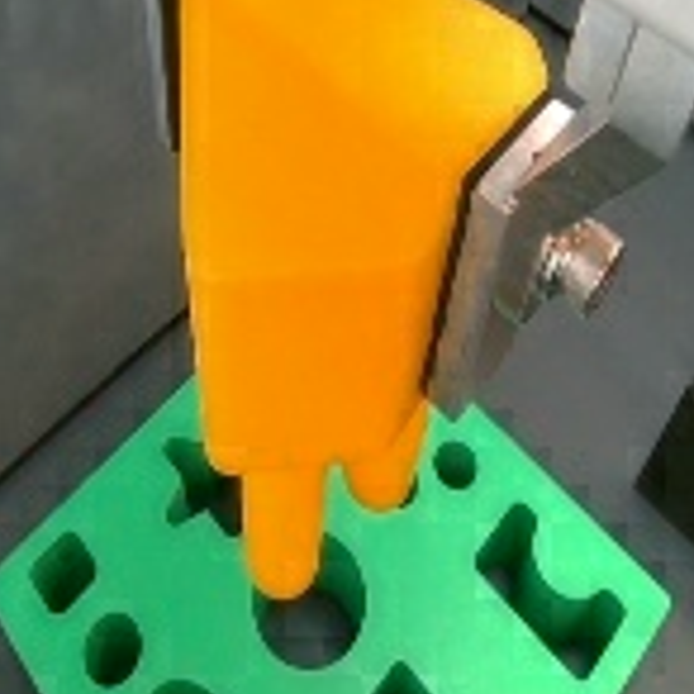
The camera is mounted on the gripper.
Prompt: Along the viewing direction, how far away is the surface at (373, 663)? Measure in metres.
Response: Around 0.330 m.

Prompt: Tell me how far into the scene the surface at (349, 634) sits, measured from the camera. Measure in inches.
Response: Around 15.1 in.

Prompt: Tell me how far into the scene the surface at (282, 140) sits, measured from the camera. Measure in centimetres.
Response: Around 11.7 cm.

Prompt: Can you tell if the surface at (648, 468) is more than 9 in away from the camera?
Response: Yes.

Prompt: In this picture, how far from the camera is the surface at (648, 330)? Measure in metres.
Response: Around 0.496 m.

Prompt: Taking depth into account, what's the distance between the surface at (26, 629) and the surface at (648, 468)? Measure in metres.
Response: Around 0.332 m.

